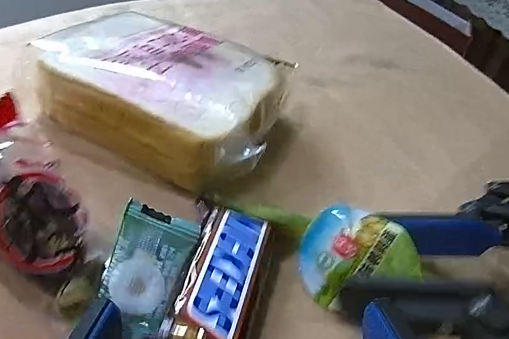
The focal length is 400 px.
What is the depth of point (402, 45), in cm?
34.7
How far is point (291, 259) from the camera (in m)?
0.159
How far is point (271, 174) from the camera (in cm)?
19.0
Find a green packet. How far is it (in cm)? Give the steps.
Position in the image: (153, 245)
Endpoints: (107, 260), (176, 287)
Size in pixels = sqrt((176 - 107)^2 + (287 - 260)^2) = 74 px
True size: about 2.3 cm
Depth = focal length * true size / size in pixels = 400 * 2.3 / 74 = 12.4 cm
